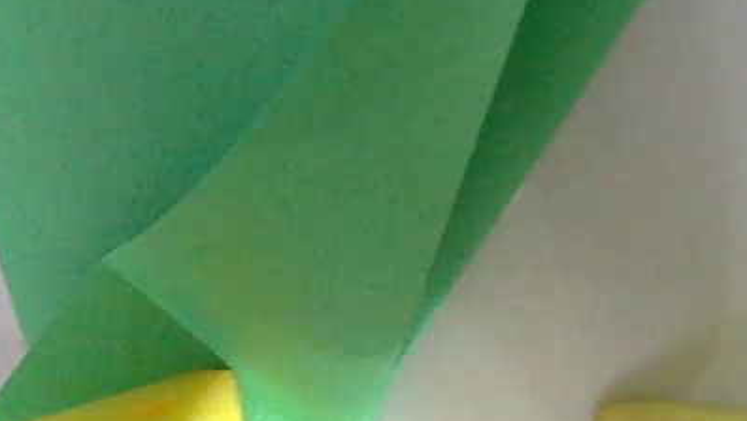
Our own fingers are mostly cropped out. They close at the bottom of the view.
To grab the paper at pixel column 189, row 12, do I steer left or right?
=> Pretty sure it's left.
